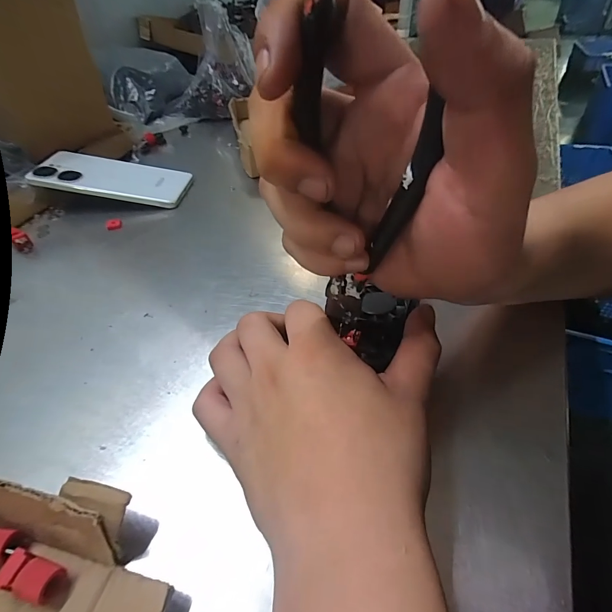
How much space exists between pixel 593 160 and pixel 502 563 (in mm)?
2013

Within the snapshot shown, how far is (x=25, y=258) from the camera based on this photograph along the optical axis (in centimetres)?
36.0

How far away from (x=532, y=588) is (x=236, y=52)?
28.29 inches

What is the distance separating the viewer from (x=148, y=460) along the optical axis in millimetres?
402

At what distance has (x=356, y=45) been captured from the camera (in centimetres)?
11.9

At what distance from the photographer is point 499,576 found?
231 millimetres

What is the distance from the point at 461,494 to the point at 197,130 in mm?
635

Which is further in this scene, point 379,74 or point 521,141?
point 379,74

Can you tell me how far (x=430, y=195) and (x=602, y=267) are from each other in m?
0.161

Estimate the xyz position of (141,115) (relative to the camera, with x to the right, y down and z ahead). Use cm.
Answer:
(-26.4, -30.6, 58.0)

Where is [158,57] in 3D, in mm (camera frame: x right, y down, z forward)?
(-263, -443, 641)

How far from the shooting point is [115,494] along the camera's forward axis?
0.163m

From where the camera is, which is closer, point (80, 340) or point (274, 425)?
point (274, 425)

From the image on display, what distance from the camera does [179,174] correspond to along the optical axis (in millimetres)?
443

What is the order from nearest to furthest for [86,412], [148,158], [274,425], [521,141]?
[521,141] → [274,425] → [86,412] → [148,158]

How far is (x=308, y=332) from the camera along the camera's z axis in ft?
0.603

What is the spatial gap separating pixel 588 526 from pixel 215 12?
780 mm

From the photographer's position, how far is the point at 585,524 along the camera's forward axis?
342 mm

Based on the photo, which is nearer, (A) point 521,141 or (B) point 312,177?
(A) point 521,141

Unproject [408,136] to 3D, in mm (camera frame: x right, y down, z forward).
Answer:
(37, -60, 128)

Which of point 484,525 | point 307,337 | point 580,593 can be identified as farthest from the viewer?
point 580,593

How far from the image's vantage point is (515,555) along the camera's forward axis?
239mm

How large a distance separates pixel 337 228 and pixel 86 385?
36.9 centimetres
